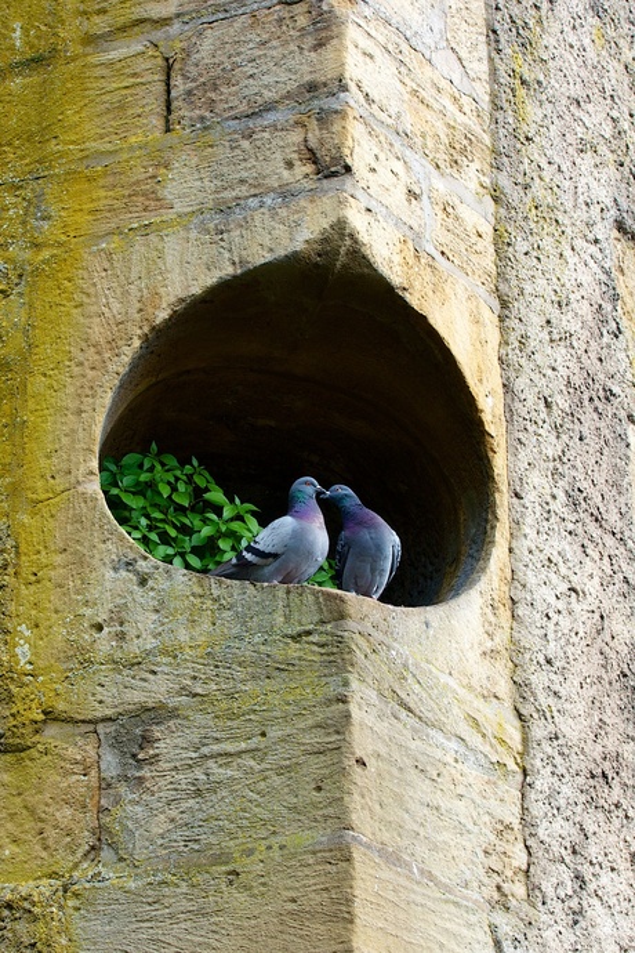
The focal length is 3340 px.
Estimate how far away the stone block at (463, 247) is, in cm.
827.2
